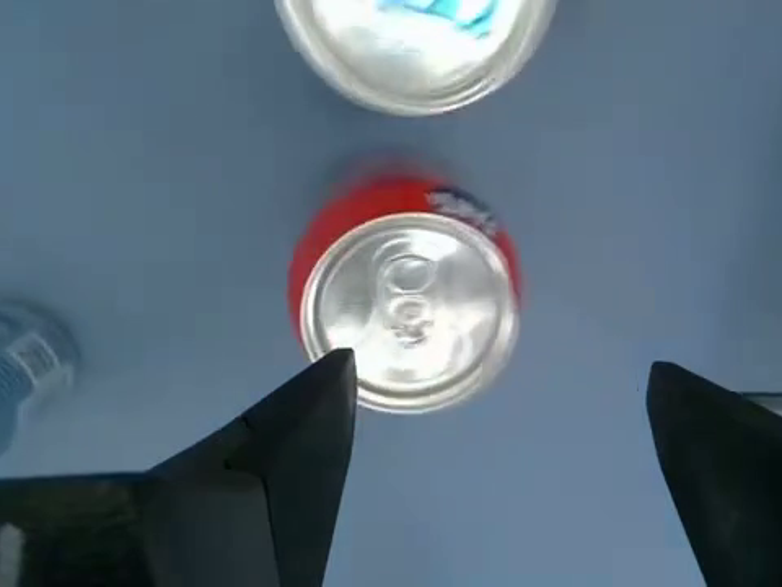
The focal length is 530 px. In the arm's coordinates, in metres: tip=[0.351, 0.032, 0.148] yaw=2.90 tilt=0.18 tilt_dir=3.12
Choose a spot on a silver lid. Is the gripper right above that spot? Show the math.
Silver lid: at (409, 310)
Going straight down, the gripper lands at: (475, 319)
Offset right in the picture ≈ -0.018 m
Offset up in the picture ≈ 0.004 m
Picture right, in the arm's axes = (cos(yaw), sin(yaw)) = (cos(2.90), sin(2.90)) = (-0.971, 0.239)
Picture up, in the arm's axes = (-sin(yaw), cos(yaw)) = (-0.239, -0.971)
Move = offset right × picture right + offset up × picture up = -0.018 × (-0.971, 0.239) + 0.004 × (-0.239, -0.971) = (0.017, -0.008) m
New position = tip + move = (0.351, 0.032) + (0.017, -0.008) = (0.368, 0.024) m
Distance to move = √(0.017² + (-0.008)²) = 0.019 m
Lined up (within 0.02 m)? 0.019 < 0.02, so yes
